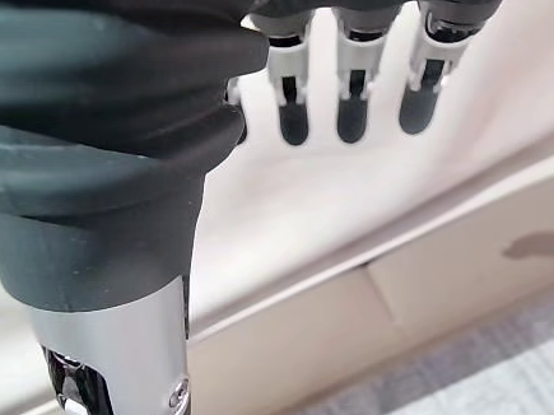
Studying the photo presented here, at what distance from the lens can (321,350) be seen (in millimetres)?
325

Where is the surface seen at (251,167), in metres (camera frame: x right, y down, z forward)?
(-0.016, -0.025, 0.257)

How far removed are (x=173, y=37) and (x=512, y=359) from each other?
0.596 meters

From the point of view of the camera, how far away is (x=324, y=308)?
332mm

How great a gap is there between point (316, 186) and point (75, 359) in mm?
224

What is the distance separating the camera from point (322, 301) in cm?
33.4

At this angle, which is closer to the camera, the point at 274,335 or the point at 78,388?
the point at 78,388

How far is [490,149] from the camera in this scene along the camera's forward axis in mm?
305

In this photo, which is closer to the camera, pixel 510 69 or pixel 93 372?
pixel 93 372

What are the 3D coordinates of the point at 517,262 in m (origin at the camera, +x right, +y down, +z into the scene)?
(0.203, 0.047, 0.330)

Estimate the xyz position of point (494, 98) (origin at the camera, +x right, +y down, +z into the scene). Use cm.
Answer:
(14.6, -7.2, 27.0)

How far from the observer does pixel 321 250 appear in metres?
0.315

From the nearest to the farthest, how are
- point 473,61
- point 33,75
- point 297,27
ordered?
point 33,75
point 297,27
point 473,61

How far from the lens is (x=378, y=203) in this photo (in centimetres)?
30.0

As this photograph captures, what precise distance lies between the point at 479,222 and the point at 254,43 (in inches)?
12.76

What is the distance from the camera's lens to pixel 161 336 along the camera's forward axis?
2.61 inches

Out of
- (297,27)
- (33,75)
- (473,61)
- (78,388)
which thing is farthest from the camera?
(473,61)

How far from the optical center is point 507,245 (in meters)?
0.332

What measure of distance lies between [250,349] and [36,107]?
0.311 meters

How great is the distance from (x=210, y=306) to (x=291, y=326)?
70 millimetres

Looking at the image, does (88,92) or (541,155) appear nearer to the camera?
(88,92)

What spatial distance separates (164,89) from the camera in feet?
0.170

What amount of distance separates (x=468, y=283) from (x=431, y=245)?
0.044 meters
